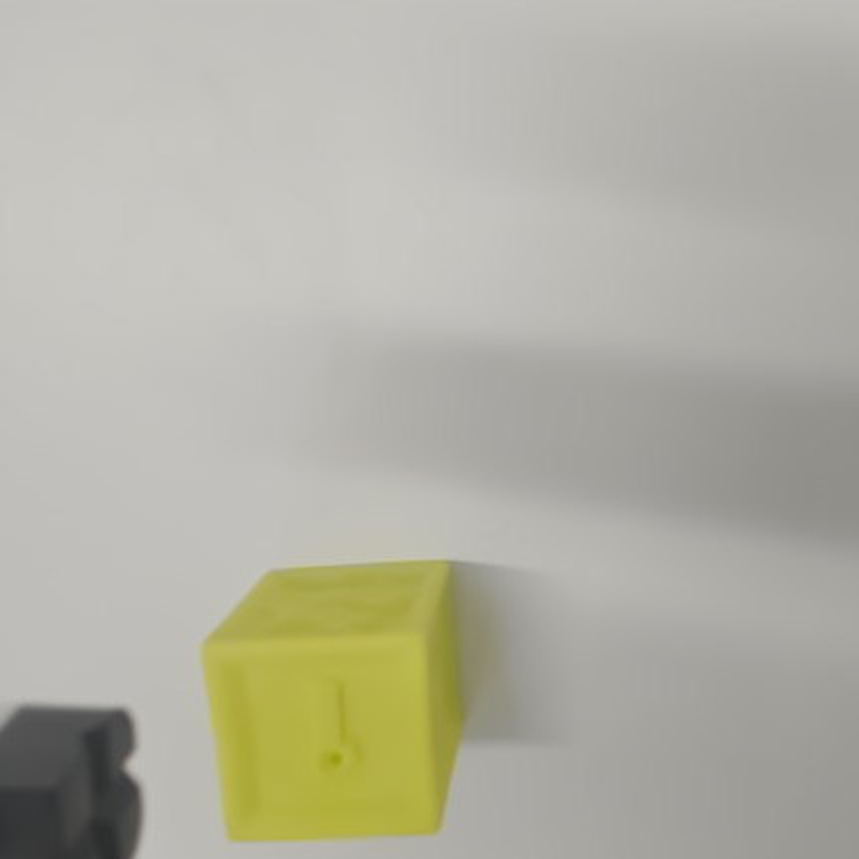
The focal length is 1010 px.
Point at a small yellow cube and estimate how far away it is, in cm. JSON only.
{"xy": [333, 666], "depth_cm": 24.5}
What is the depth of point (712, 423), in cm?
28.1
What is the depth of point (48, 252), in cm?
27.1
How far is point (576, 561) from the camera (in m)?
0.290
